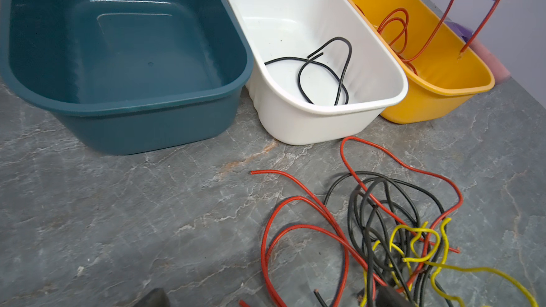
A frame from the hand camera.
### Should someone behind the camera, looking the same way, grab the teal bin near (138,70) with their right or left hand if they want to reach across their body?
Right

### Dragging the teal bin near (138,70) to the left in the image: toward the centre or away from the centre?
Away from the centre

